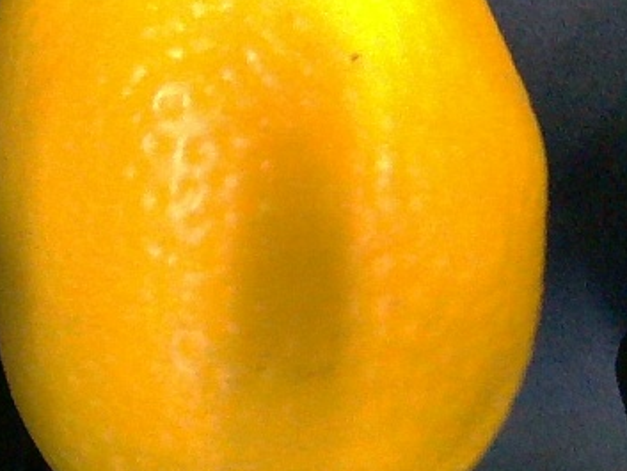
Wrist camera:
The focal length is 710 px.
Report fingertip-to-yellow lemon at x=261, y=173 range.
A: 48 mm B: 11 mm C: 23 mm D: 5 mm
A
